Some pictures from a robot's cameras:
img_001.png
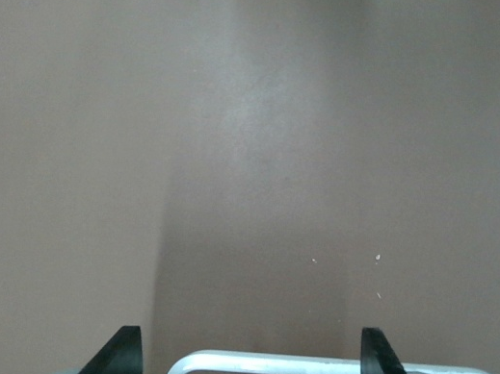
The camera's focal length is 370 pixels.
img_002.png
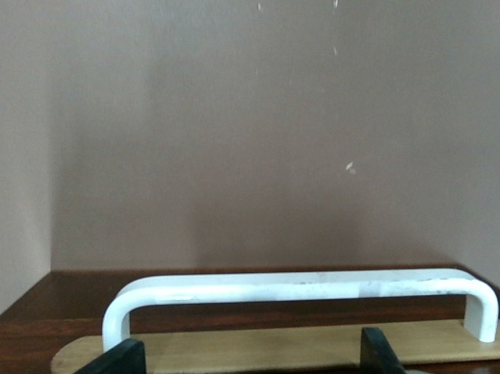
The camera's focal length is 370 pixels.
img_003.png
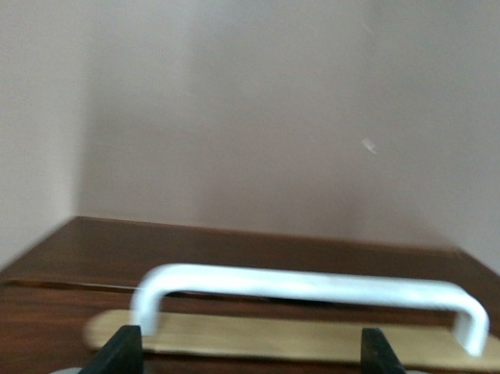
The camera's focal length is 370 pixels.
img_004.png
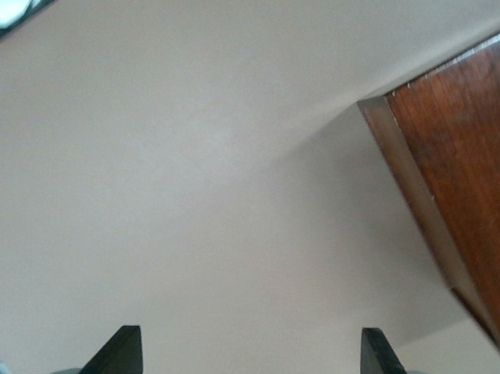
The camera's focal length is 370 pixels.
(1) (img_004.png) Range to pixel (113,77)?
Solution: 61 cm
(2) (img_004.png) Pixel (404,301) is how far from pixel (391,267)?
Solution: 7 cm
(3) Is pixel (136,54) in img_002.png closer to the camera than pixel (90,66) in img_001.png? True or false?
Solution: True
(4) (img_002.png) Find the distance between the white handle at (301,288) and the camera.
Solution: 15 cm
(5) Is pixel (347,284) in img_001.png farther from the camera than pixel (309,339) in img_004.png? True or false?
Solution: False
